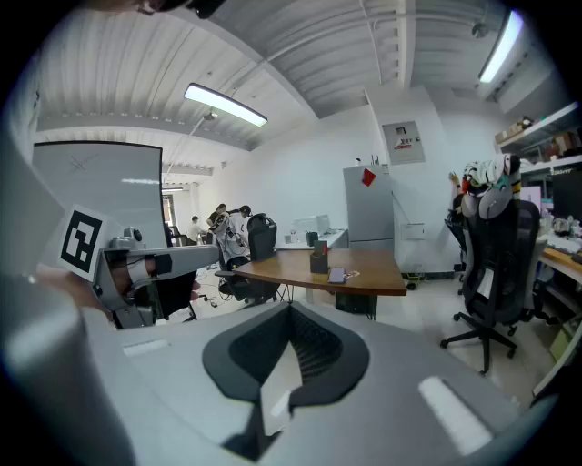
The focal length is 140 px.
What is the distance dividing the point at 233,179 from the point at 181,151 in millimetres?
1415

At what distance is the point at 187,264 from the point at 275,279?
0.623 m

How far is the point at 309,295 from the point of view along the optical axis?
145.6 cm

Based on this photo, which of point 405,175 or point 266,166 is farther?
point 266,166

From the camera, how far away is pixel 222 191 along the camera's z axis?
3.595 meters

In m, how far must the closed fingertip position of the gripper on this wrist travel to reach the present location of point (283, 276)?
0.646

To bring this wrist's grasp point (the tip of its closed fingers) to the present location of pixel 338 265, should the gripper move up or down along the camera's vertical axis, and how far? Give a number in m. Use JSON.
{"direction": "down", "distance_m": 0.129}

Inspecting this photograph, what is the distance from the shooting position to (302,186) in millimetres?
2333

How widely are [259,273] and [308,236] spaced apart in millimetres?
571

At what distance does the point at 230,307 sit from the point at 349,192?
2040 millimetres

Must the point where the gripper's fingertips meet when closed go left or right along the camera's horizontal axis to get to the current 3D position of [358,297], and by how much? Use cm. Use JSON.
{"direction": "right", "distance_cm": 65.9}

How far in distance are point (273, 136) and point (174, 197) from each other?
3981 mm

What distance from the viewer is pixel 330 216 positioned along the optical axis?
2.167 meters

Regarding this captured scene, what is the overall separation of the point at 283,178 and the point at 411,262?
8.244ft

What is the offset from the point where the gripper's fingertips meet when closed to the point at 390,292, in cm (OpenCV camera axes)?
(38.3, 17.0, 32.9)

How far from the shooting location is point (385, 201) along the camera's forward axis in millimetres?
1326

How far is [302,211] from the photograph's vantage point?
241.6 centimetres

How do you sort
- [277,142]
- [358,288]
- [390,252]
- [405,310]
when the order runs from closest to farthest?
1. [358,288]
2. [390,252]
3. [405,310]
4. [277,142]

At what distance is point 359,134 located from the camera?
1.687 m

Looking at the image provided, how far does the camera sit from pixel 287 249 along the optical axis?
4.328ft

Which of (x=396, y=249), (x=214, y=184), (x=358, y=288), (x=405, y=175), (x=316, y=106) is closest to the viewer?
(x=358, y=288)

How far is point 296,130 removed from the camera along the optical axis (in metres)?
2.197

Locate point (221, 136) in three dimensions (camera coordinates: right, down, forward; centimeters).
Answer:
(-138.4, -190.7, 219.5)

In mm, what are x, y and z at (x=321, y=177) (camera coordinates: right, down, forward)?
(483, -934, 2129)

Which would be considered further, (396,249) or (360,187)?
(396,249)

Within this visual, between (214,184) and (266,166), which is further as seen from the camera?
(214,184)

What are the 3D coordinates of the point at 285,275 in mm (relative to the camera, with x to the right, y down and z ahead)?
(-38, 228, 739)
